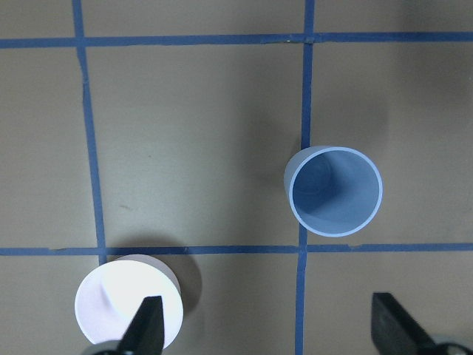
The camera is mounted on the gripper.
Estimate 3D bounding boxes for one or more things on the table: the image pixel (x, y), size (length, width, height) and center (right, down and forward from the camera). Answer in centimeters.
blue cup: [332, 191]; [7.7, 7.6, 10.0]; [8.5, 0.4, 34.0] cm

